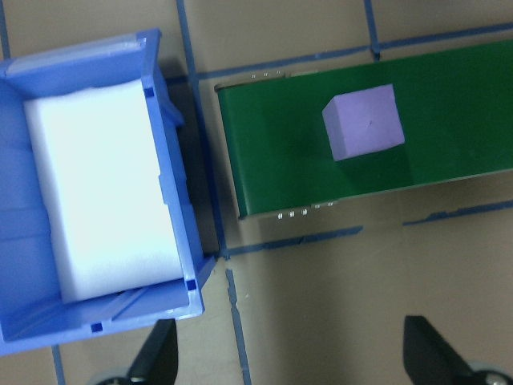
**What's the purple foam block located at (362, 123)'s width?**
about 2.9 in

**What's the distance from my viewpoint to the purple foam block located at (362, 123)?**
about 14.3 in

